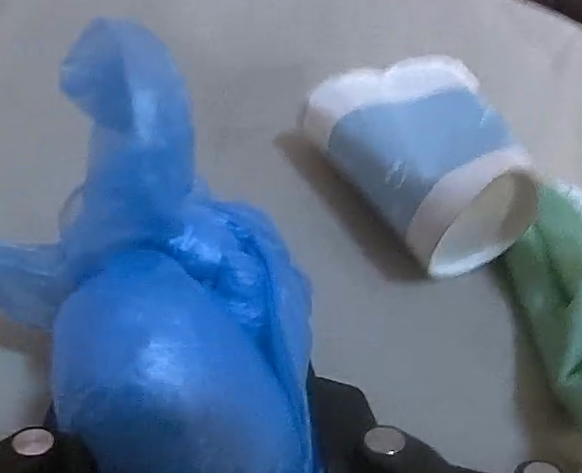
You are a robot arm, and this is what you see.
Q1. Is it the case that the crumpled blue plastic bag at (181, 377) lies farther from the camera than the point at (345, 56)?
A1. No.

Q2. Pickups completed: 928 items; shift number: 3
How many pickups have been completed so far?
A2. So far, 928 items have been picked up.

Q3. Let me check the distance from the point at (570, 191) to the crumpled blue plastic bag at (181, 377). Measure in mm. Leave out the unit.
A3. 240

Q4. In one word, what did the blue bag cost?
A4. Unknown

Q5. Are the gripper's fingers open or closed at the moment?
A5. The gripper is open, with its black fingers spread apart.

Q6. Which of the point at (302, 252) or the point at (194, 200) is the shorter distance from the camera?
A6. point at (194, 200)

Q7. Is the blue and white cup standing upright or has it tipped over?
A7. Lying on its side

